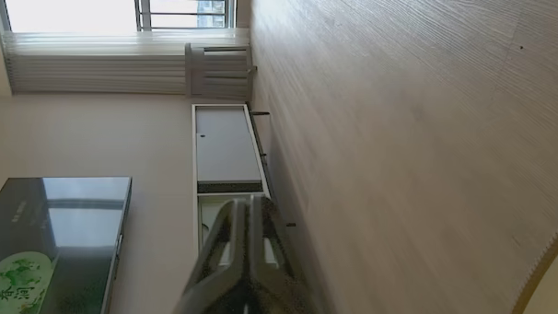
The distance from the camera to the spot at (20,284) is 193.0 cm.
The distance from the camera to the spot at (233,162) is 231.6 cm.
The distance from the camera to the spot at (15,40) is 360.4 cm.
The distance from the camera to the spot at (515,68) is 72.7 cm.
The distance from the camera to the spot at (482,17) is 79.8 cm.
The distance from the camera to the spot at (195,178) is 214.4 cm.
